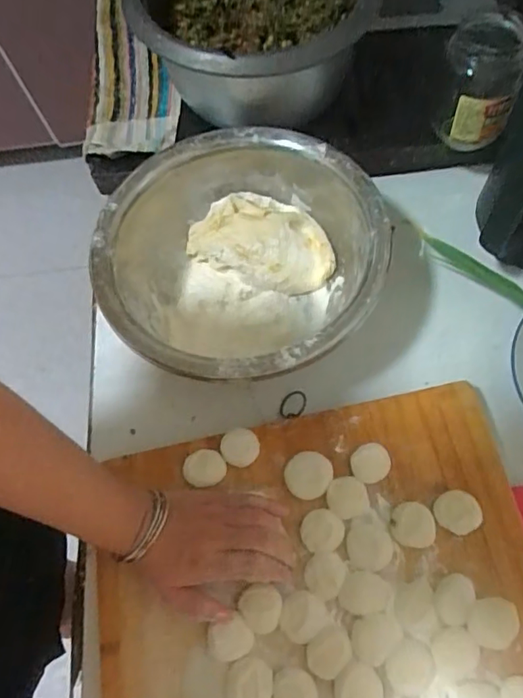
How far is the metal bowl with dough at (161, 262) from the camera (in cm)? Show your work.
Endpoints: (89, 250), (392, 250)
Actual size ≈ 30.4 cm
Apparent size = 392 - 89 = 303 px
Focal length ≈ 520 px
Distance from the camera = focal length · actual size / apparent size = 520 · 30.4 / 303 = 52.2 cm
